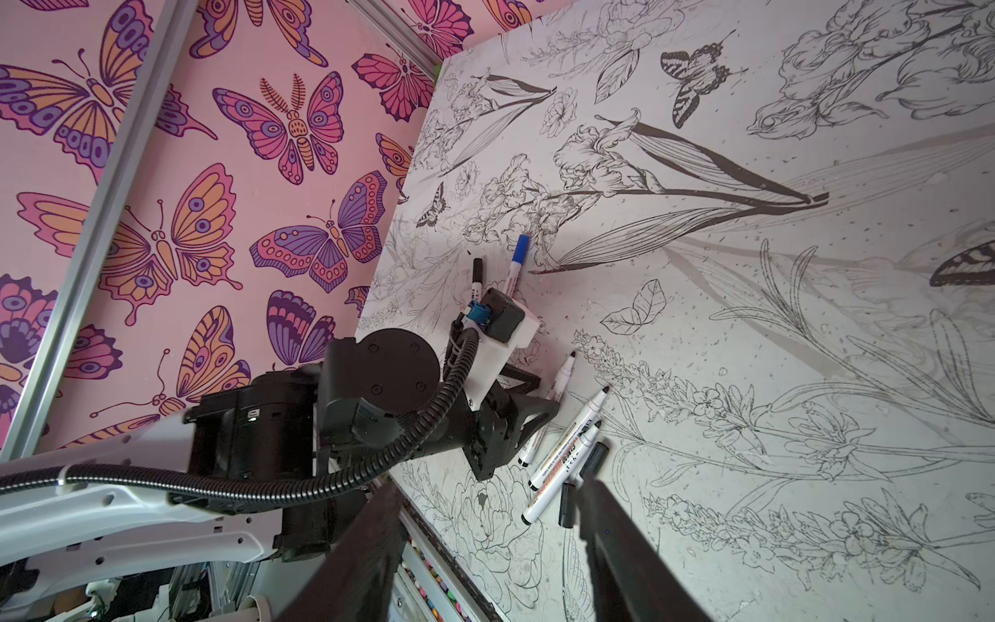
Q: If someone crossed the pen at 561,387 over to the gripper's opposite side, would it move left or right as seen by the camera?
A: Left.
Q: Scanning this photo from top to bottom, which do you reach first, the pen at 561,387 or the blue cap at 523,238?
A: The blue cap.
